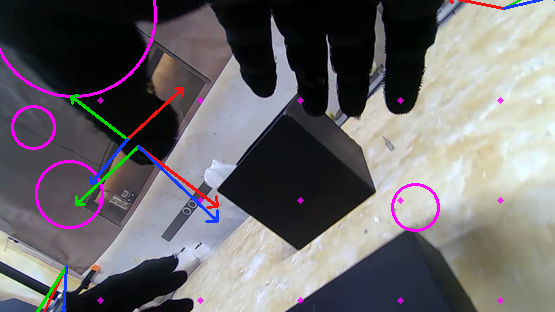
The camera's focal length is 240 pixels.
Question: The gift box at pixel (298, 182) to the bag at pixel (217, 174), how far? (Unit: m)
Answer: Estimated: 0.110 m.

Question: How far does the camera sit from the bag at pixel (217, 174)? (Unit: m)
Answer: 0.315 m from the camera.

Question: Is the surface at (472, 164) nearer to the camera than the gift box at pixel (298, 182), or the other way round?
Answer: The closer one is the surface at (472, 164).

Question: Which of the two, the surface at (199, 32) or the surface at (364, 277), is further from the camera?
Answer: Probably the surface at (199, 32).

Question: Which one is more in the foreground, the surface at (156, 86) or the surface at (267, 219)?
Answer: The surface at (267, 219) is closest.

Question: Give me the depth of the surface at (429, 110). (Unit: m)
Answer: Depth: 0.311 m.

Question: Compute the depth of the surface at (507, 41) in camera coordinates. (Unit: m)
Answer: Roughly 0.273 m.

